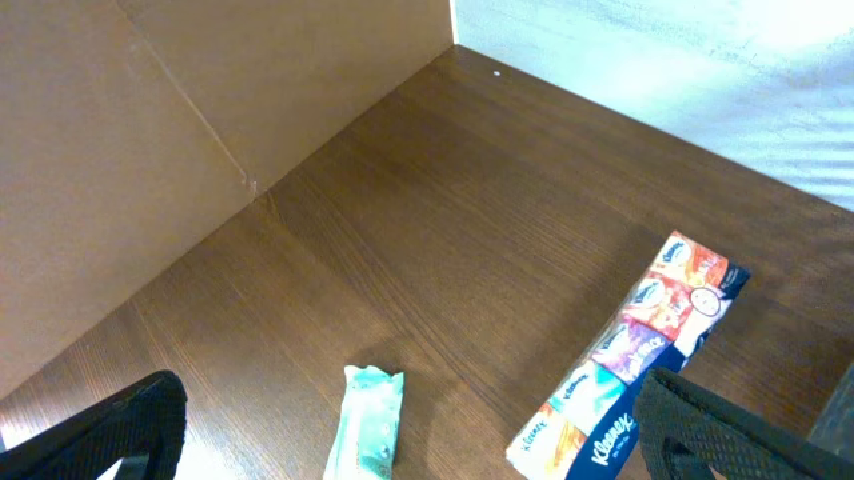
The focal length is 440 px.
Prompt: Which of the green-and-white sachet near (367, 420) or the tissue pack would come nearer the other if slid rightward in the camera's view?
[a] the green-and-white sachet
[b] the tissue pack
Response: a

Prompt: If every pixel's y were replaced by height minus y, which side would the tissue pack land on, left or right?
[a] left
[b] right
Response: b

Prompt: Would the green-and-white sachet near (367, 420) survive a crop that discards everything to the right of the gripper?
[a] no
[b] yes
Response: b

